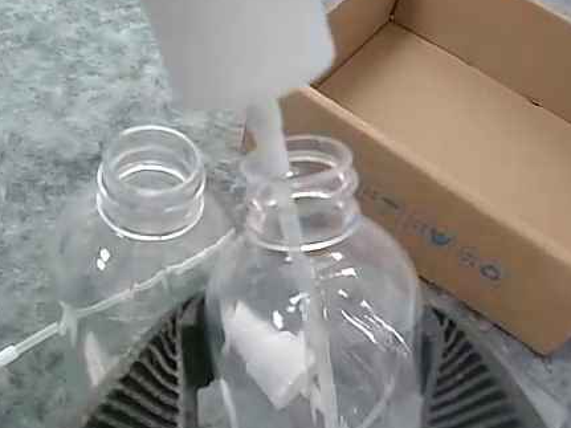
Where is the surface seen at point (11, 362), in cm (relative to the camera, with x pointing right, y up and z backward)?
(-8.7, -4.7, -20.2)

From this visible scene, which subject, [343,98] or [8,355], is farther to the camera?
[343,98]

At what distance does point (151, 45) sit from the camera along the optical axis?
0.956ft

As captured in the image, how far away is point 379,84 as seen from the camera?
0.988 ft

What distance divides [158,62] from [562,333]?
212 millimetres

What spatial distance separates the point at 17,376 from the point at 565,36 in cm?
27.5

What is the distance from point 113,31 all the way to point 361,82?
122mm

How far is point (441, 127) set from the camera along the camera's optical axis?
0.292 meters

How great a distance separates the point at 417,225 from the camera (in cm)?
21.9

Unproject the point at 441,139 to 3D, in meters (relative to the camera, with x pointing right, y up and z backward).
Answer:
(0.077, 0.037, -0.288)

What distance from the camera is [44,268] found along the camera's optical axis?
0.221m

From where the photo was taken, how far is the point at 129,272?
22.5 cm

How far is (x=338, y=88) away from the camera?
0.966 feet

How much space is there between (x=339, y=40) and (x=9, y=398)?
198 mm

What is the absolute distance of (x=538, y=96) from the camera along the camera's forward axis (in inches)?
12.22

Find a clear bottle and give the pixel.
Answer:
(306,274)

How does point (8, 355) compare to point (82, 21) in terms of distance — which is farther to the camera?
point (82, 21)
